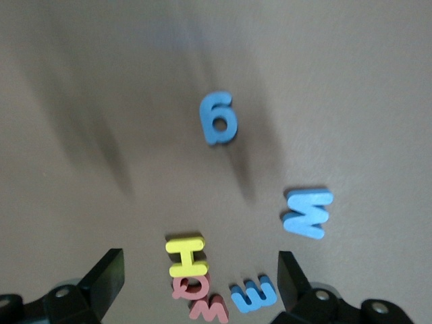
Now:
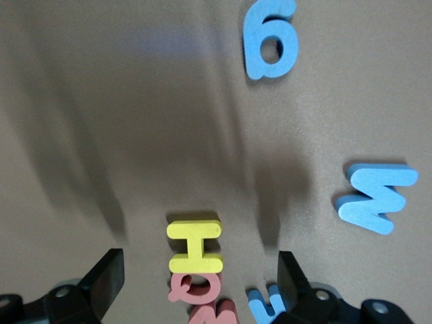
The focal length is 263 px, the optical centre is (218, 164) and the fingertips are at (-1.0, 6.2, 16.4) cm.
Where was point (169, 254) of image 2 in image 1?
[169, 264]
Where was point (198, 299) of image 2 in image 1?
[194, 295]
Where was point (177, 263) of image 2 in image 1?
[174, 270]
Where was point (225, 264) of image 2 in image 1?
[210, 268]
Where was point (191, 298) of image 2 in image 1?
[189, 295]
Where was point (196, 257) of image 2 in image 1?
[188, 265]
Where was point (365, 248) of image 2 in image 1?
[307, 250]
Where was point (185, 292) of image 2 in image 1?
[184, 291]
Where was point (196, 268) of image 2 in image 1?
[189, 273]
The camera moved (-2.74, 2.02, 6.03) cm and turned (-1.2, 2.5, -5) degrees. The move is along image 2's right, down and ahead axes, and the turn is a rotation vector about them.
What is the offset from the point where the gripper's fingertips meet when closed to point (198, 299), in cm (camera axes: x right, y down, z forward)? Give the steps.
Match in image 1: (194, 295)
Lens distortion: small
Corrected for the turn = (194, 295) rotated by (1.2, -2.5, 5) degrees = (172, 286)
Disparity in x = 172 - 198 = -26 px
Pixels from centre = 172 - 218 = -46 px
Depth = (focal length * move right - pixels from centre * move ahead) / disparity = (263 * (-2.74) - (-46) * 6.03) / (-26) = (-720.62 - (-277.38)) / (-26) = -443.24 / (-26) = 17.0 cm
Right of the camera = (x - centre x) * depth / focal length = (198 - 218) * 17.0 / 263 = -1.3 cm
Down from the camera = (y - centre y) * depth / focal length = (299 - 164) * 17.0 / 263 = 8.7 cm
Offset = (right, down, depth) - fingertips = (-1.3, 8.7, 17.0) - (-1.0, 6.2, 16.4) = (-0.3, 2.5, 0.6) cm
Is that point where the fingertips would close? no
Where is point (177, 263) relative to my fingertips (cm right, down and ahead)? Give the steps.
Match in image 1: (174, 270)
Lens distortion: small
Corrected for the turn = (174, 270) rotated by (1.2, -2.5, 5) degrees = (154, 260)
Disparity in x = 154 - 177 = -23 px
Pixels from centre = 154 - 218 = -64 px
Depth = (focal length * move right - pixels from centre * move ahead) / disparity = (263 * (-2.74) - (-64) * 6.03) / (-23) = (-720.62 - (-385.92)) / (-23) = -334.7 / (-23) = 14.6 cm
Right of the camera = (x - centre x) * depth / focal length = (177 - 218) * 14.6 / 263 = -2.3 cm
Down from the camera = (y - centre y) * depth / focal length = (263 - 164) * 14.6 / 263 = 5.5 cm
Offset = (right, down, depth) - fingertips = (-2.3, 5.5, 14.6) - (-1.0, 6.2, 16.4) = (-1.3, -0.7, -1.8) cm
Is that point where the fingertips would close? yes
